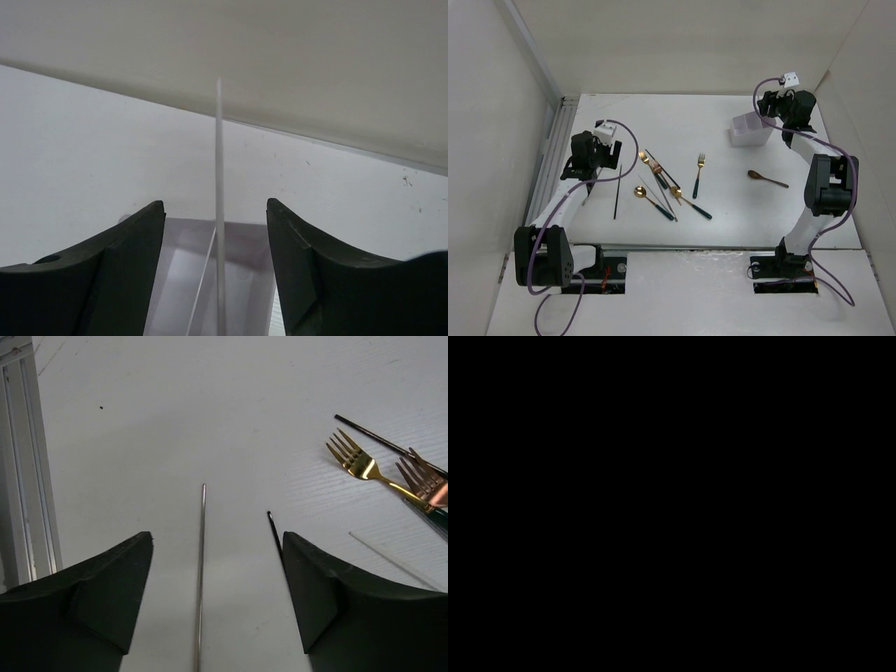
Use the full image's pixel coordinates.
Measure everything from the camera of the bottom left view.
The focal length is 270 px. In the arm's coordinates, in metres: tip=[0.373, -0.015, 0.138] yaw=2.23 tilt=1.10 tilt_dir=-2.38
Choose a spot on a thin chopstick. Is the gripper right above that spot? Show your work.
Thin chopstick: at (202, 568)
Spot straight below the gripper: (246, 548)
Offset right in the picture ≈ -0.045 m
Offset up in the picture ≈ -0.018 m
Picture right, in the arm's axes = (cos(yaw), sin(yaw)) = (cos(2.23), sin(2.23)) = (-0.612, 0.790)
Picture up, in the arm's axes = (-sin(yaw), cos(yaw)) = (-0.790, -0.612)
Move = offset right · picture right + offset up · picture up = -0.045 · (-0.612, 0.790) + (-0.018) · (-0.790, -0.612) = (0.042, -0.025) m
Target = tip + move = (0.373, -0.015) + (0.042, -0.025) = (0.415, -0.040) m
Length of the move = √(0.042² + (-0.025)²) = 0.049 m
Lined up (within 0.02 m)? 0.049 ≥ 0.02, so no
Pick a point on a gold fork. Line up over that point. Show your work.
Gold fork: at (357, 462)
Spot straight below the gripper: (246, 548)
Offset right in the picture ≈ 0.107 m
Offset up in the picture ≈ 0.078 m
Picture right, in the arm's axes = (cos(yaw), sin(yaw)) = (cos(2.23), sin(2.23)) = (-0.612, 0.790)
Picture up, in the arm's axes = (-sin(yaw), cos(yaw)) = (-0.790, -0.612)
Move = offset right · picture right + offset up · picture up = 0.107 · (-0.612, 0.790) + 0.078 · (-0.790, -0.612) = (-0.127, 0.037) m
Target = tip + move = (0.373, -0.015) + (-0.127, 0.037) = (0.246, 0.022) m
Length of the move = √((-0.127)² + 0.037²) = 0.132 m
Lined up already (within 0.02 m)? 0.132 ≥ 0.02, so no
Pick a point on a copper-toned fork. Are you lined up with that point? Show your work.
Copper-toned fork: at (423, 479)
Spot straight below the gripper: (246, 548)
Offset right in the picture ≈ 0.162 m
Offset up in the picture ≈ 0.057 m
Picture right, in the arm's axes = (cos(yaw), sin(yaw)) = (cos(2.23), sin(2.23)) = (-0.612, 0.790)
Picture up, in the arm's axes = (-sin(yaw), cos(yaw)) = (-0.790, -0.612)
Move = offset right · picture right + offset up · picture up = 0.162 · (-0.612, 0.790) + 0.057 · (-0.790, -0.612) = (-0.144, 0.093) m
Target = tip + move = (0.373, -0.015) + (-0.144, 0.093) = (0.229, 0.078) m
Length of the move = √((-0.144)² + 0.093²) = 0.171 m
Lined up (within 0.02 m)? 0.171 ≥ 0.02, so no
